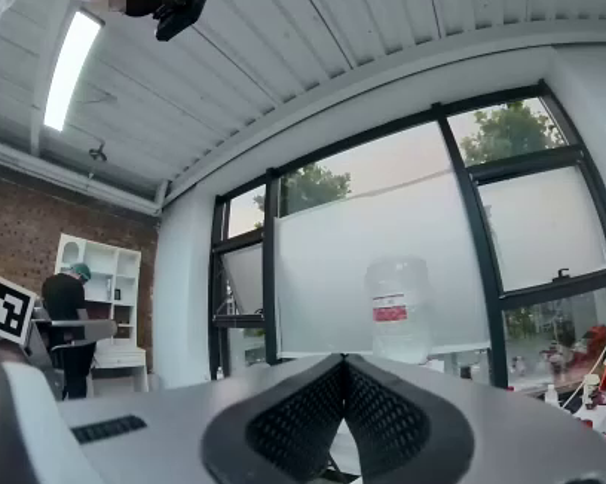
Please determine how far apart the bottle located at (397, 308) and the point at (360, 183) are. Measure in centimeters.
My estimate is 123.5 centimeters.
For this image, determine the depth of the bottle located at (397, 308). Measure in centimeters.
I'd say 78.4 centimeters.
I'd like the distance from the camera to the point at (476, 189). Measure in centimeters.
Somewhere near 114.2 centimeters.
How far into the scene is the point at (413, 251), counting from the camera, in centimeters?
Depth: 138.0 centimeters.
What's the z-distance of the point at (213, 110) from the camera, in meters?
The point at (213, 110) sits about 1.919 meters away.
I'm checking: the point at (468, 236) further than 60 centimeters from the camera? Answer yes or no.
yes
